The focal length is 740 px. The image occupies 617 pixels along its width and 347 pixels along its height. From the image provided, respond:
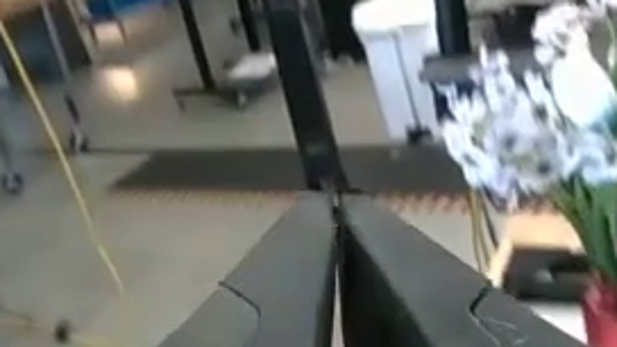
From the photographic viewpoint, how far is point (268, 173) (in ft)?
10.980

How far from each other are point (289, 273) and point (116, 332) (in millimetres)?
2532

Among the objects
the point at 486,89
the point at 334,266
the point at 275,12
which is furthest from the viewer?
the point at 275,12

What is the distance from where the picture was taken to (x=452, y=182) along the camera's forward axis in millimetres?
2861

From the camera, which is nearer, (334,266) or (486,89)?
(334,266)

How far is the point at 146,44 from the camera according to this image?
6.120 m

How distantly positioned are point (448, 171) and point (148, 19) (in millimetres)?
3912

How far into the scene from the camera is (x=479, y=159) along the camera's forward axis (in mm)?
453

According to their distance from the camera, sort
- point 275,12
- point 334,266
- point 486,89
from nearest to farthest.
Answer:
point 334,266, point 486,89, point 275,12

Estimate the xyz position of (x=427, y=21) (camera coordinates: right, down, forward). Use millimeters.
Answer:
(481, -623, 2979)

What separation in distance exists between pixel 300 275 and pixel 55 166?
4244mm

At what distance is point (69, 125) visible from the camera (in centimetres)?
456.7

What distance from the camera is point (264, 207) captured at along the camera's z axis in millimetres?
3055

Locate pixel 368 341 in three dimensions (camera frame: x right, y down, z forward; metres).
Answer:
(0.007, 0.019, 0.086)

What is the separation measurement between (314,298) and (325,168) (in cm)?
254.6

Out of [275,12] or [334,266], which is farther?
[275,12]

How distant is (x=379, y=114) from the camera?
3661mm

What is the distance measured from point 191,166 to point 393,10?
1258 mm

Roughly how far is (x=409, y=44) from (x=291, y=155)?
78.5 cm

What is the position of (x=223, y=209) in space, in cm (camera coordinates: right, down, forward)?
(-36.3, 14.7, 311.9)

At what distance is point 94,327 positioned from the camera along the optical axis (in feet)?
8.311

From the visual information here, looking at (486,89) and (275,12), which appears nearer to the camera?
(486,89)

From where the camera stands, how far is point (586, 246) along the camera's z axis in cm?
55.5
